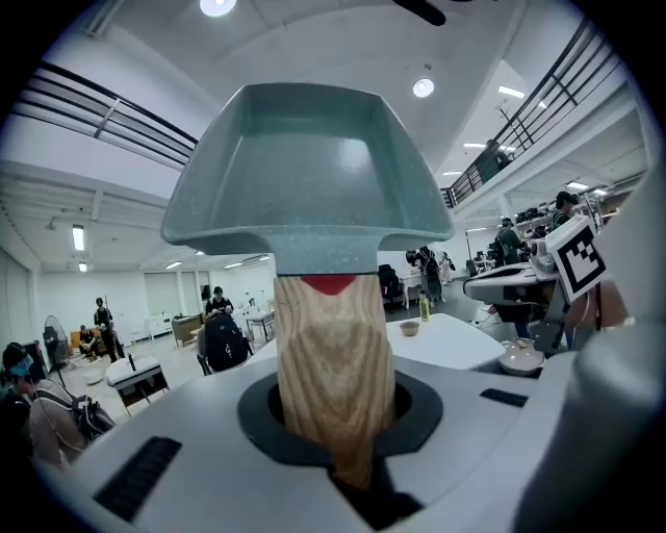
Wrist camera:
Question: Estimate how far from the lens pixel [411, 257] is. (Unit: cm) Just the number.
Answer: 370

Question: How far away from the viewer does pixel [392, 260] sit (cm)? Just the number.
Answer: 389

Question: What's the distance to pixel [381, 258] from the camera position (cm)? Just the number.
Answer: 394

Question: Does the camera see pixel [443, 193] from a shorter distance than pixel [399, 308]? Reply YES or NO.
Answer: NO

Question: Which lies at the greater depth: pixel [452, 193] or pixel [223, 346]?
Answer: pixel [452, 193]

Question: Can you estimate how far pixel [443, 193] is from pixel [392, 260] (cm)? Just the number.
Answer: 397

